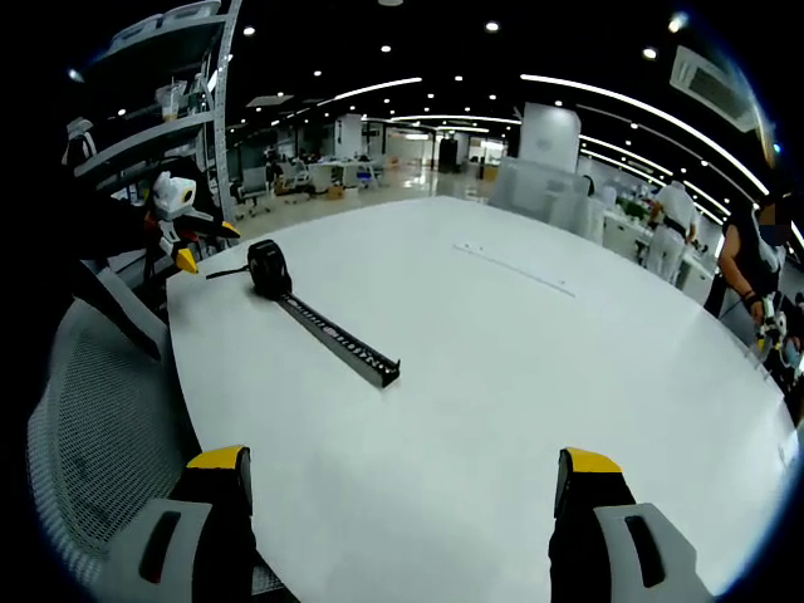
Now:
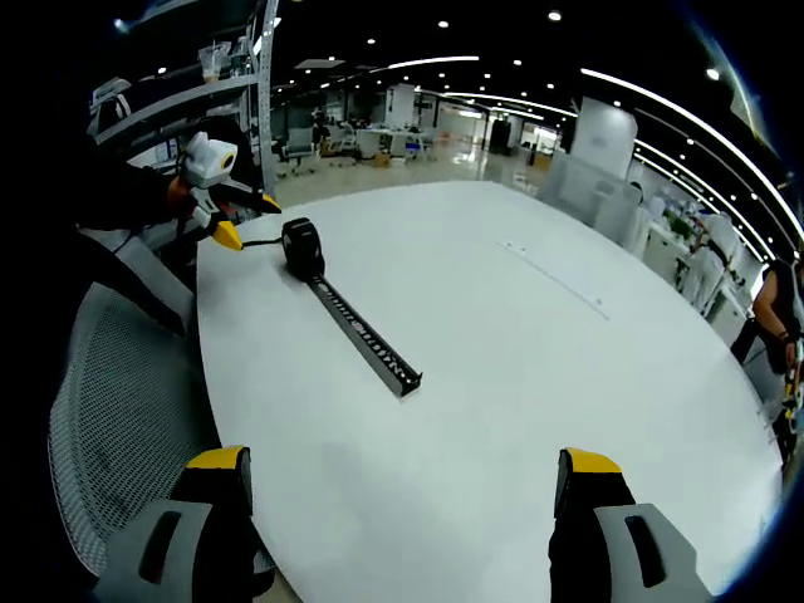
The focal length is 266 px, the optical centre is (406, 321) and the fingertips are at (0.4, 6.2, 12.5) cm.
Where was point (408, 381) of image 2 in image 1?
[387, 371]
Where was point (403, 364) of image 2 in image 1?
[380, 357]
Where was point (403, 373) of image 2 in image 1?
[381, 365]
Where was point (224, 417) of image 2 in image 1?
[205, 429]
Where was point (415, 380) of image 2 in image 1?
[393, 369]
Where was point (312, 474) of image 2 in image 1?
[302, 477]
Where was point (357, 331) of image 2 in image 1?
[330, 335]
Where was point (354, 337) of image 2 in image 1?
[328, 341]
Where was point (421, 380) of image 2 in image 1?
[399, 369]
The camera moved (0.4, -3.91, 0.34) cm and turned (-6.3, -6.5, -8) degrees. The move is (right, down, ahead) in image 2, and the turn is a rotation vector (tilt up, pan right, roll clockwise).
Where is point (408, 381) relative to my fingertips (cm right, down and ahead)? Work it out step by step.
Same point in image 1: (387, 371)
Lens distortion: small
With the camera's turn undone = (387, 371) rotated by (6.3, 6.5, 8) degrees = (413, 340)
Disparity in y = 340 - 381 = -41 px
Pixels from centre = 340 - 321 = 19 px
Depth = (focal length * move down - pixels from centre * move ahead) / disparity = (266 * (-3.91) - 19 * 0.34) / (-41) = (-1040.06 - 6.46) / (-41) = -1046.52 / (-41) = 25.5 cm
Right of the camera = (x - centre x) * depth / focal length = (408 - 406) * 25.5 / 266 = 0.2 cm
Down from the camera = (y - centre y) * depth / focal length = (381 - 321) * 25.5 / 266 = 5.8 cm
Offset = (right, down, depth) - fingertips = (0.2, 5.8, 25.5) - (0.4, 6.2, 12.5) = (-0.2, -0.4, 13.0) cm
Between the fingers? no
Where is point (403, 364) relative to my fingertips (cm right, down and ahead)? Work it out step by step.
Same point in image 1: (380, 357)
Lens distortion: small
With the camera's turn undone = (380, 357) rotated by (6.3, 6.5, 8) degrees = (408, 326)
Disparity in y = 326 - 364 = -38 px
Pixels from centre = 326 - 321 = 5 px
Depth = (focal length * move down - pixels from centre * move ahead) / disparity = (266 * (-3.91) - 5 * 0.34) / (-38) = (-1040.06 - 1.7) / (-38) = -1041.76 / (-38) = 27.4 cm
Right of the camera = (x - centre x) * depth / focal length = (403 - 406) * 27.4 / 266 = -0.3 cm
Down from the camera = (y - centre y) * depth / focal length = (364 - 321) * 27.4 / 266 = 4.4 cm
Offset = (right, down, depth) - fingertips = (-0.3, 4.4, 27.4) - (0.4, 6.2, 12.5) = (-0.7, -1.8, 14.9) cm
Between the fingers? no
